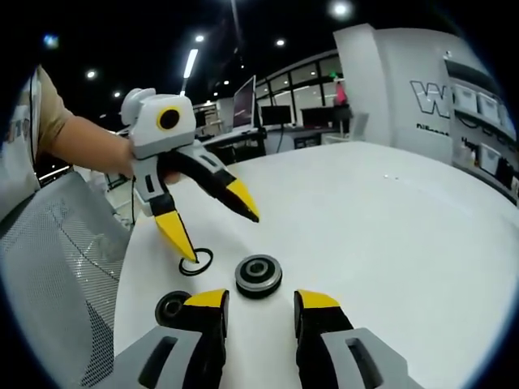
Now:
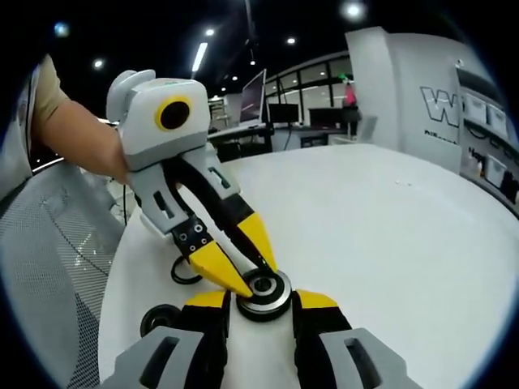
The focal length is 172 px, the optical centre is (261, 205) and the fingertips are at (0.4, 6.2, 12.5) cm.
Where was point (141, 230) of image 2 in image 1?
[149, 230]
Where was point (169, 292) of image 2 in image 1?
[178, 283]
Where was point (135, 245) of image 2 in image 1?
[143, 244]
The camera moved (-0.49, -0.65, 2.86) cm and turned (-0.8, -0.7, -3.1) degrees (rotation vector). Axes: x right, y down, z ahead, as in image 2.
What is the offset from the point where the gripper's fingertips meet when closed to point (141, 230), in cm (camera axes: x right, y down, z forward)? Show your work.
Match in image 1: (149, 230)
Lens distortion: noticeable, but triangulation still works here
Without the rotation = (149, 230) rotated by (0.8, 0.7, 3.1) degrees = (151, 221)
Disparity in x = 151 - 141 = 10 px
Pixels from centre = 151 - 261 = -110 px
Depth = (focal length × move right - pixels from centre × move ahead) / disparity = (172 × (-0.49) - (-110) × 2.86) / 10 = (-84.28 - (-314.6)) / 10 = 230.32 / 10 = 23.0 cm
Right of the camera ≈ -19.7 cm
Down from the camera ≈ 4.1 cm
Offset = (right, down, depth) - fingertips = (-19.7, 4.1, 23.0) - (0.4, 6.2, 12.5) = (-20.1, -2.1, 10.5) cm
If I closed now, would that point be between the fingertips? no
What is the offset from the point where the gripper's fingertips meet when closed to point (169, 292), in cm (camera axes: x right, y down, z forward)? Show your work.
Match in image 1: (178, 283)
Lens distortion: too large to triangulate
Estimated depth ≈ 13.2 cm
Right of the camera ≈ -8.8 cm
Down from the camera ≈ 8.3 cm
Offset = (right, down, depth) - fingertips = (-8.8, 8.3, 13.2) - (0.4, 6.2, 12.5) = (-9.2, 2.1, 0.7) cm
If I closed now, would that point be between the fingertips? no
